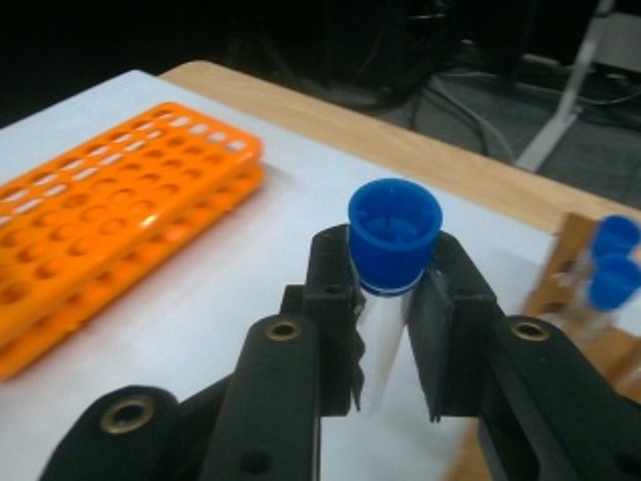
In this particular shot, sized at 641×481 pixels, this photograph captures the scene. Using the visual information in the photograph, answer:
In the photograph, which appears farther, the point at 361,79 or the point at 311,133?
the point at 361,79

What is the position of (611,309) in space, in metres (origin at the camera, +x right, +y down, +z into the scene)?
(0.109, 0.026, 0.157)

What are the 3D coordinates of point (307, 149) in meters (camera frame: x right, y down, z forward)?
(-0.012, -0.089, 0.428)

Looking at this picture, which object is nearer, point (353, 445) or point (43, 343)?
point (353, 445)

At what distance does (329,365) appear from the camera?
0.08 meters

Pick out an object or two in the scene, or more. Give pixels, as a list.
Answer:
- blue screw cap (391, 241)

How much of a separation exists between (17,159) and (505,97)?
1733 mm

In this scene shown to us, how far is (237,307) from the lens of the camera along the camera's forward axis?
0.30 meters

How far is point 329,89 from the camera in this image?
5.276ft

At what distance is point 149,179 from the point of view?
33.0 centimetres

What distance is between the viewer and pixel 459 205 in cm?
36.2

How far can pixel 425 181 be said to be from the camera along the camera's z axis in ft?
1.38

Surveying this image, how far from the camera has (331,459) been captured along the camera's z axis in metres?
0.23

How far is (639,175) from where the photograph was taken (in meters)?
1.35

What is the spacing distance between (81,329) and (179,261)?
78mm

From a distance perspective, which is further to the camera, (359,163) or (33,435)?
(359,163)

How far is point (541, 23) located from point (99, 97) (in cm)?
190.8

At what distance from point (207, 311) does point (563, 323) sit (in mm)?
216
